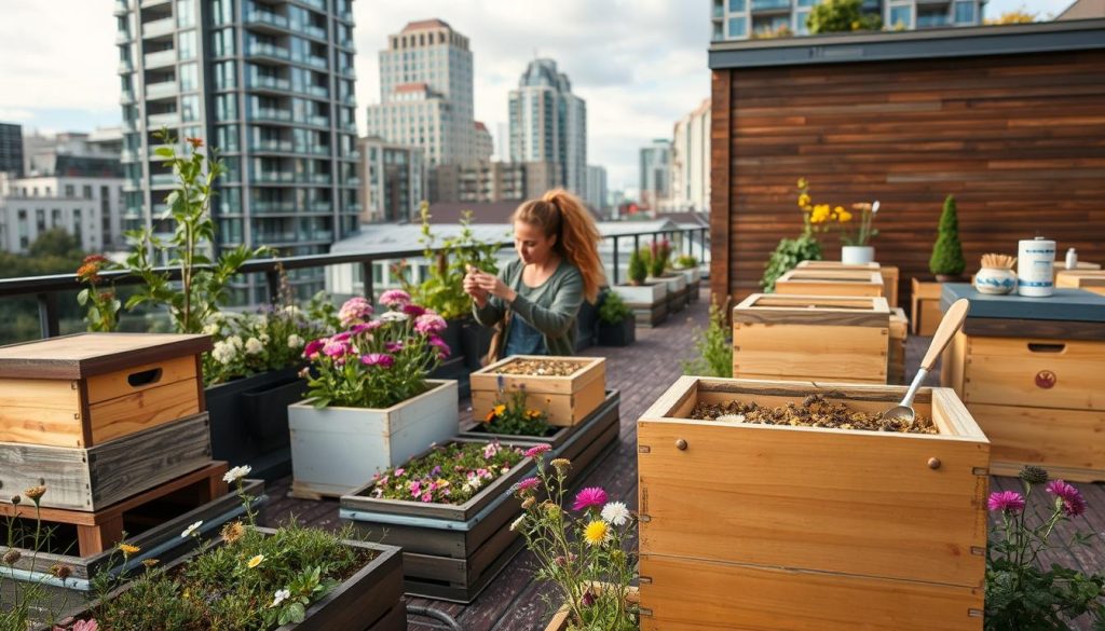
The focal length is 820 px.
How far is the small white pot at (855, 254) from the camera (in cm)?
656.2
